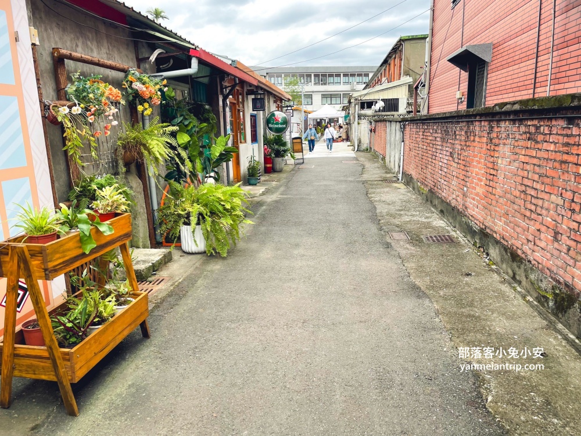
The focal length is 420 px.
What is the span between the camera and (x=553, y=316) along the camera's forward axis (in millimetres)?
3982

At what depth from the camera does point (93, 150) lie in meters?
4.89

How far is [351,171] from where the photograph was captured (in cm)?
1673

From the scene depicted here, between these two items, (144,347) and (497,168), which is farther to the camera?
(497,168)

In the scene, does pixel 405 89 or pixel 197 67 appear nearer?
pixel 197 67

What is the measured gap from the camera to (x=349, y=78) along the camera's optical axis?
7938 cm

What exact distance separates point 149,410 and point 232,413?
595 mm

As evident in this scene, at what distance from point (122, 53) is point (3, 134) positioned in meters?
3.09

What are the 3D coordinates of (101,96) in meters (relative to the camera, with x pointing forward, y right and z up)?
(4.71, -2.13, 1.37)

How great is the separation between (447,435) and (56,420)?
259 cm

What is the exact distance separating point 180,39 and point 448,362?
6260 millimetres

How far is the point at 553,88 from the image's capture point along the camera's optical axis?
6.82 metres

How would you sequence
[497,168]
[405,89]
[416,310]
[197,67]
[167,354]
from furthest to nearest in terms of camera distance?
[405,89] → [197,67] → [497,168] → [416,310] → [167,354]

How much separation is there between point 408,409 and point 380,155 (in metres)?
18.8

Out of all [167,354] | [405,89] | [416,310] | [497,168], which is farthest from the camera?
[405,89]

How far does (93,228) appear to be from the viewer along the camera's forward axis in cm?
321

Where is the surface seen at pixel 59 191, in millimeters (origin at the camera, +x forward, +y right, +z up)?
(4621, -2564, 294)

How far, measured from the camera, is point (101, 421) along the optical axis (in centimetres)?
282

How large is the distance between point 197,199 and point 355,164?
45.4 feet

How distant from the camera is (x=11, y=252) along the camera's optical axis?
108 inches

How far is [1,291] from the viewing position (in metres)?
3.56

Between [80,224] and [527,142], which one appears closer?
[80,224]

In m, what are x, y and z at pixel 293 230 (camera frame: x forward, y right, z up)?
(7.84, 0.06, -0.24)
